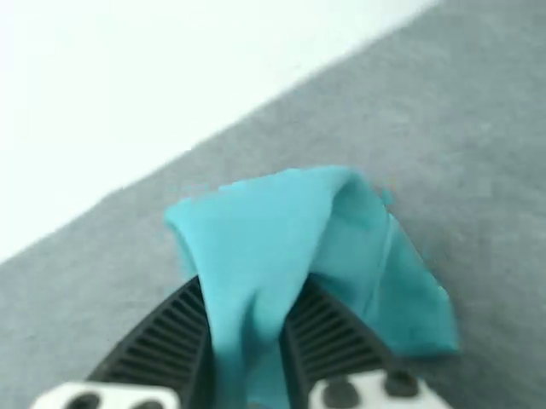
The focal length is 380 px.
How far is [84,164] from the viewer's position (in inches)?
15.44

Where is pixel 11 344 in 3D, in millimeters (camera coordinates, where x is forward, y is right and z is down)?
(355, -240, 129)

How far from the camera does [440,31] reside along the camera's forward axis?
37.6 centimetres

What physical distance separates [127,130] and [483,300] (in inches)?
13.33

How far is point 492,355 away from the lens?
21.1 cm

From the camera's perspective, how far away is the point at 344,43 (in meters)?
0.411

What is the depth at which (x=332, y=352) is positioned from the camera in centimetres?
8.9

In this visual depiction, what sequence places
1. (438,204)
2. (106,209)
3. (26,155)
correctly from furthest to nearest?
1. (106,209)
2. (26,155)
3. (438,204)

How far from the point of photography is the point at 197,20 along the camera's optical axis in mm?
342

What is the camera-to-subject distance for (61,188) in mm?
400

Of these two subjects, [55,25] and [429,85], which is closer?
[55,25]

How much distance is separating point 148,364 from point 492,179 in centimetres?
26.3

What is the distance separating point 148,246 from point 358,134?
0.218 metres

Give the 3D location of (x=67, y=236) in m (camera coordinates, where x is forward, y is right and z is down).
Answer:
(0.415, -0.219, 0.034)

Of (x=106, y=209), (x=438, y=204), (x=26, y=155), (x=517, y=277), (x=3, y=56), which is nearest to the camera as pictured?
(x=517, y=277)

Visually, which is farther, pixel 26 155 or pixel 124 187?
pixel 124 187

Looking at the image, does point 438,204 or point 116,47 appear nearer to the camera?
point 438,204

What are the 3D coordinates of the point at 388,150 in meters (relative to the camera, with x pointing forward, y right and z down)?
(0.317, 0.096, -0.045)

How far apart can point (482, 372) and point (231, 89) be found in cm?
32.4

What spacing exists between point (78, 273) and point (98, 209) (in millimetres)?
78

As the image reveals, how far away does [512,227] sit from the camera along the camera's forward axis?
24.5cm

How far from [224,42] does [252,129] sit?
0.087 meters

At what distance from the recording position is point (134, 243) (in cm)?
36.9
